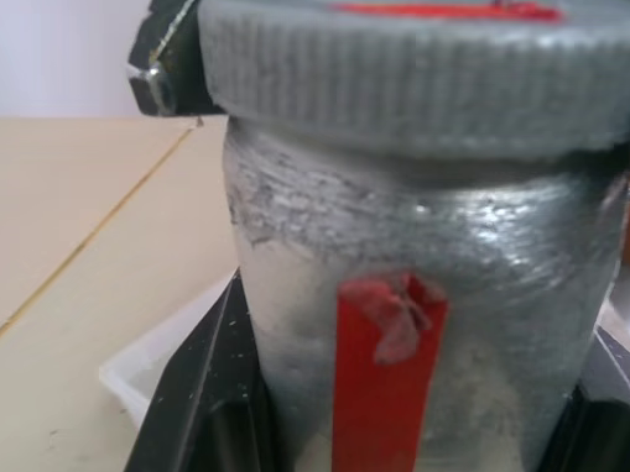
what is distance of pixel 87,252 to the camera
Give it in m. 0.399 m
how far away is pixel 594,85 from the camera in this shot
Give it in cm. 4.9 cm
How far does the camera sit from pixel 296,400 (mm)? 61 mm
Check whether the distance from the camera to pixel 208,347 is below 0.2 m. yes
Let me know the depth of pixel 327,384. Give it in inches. 2.3 in
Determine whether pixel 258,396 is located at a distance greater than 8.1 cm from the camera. no
